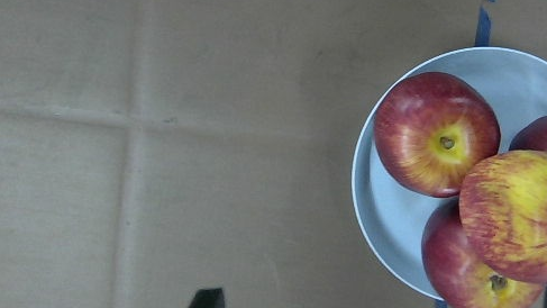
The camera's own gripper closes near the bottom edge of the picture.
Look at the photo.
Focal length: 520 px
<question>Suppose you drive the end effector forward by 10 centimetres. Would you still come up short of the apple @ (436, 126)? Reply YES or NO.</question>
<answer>YES</answer>
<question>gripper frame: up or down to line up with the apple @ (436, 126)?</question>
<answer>The gripper should go up.</answer>
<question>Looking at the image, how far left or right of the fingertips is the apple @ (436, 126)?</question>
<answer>Best guess: 4.1 centimetres right.</answer>
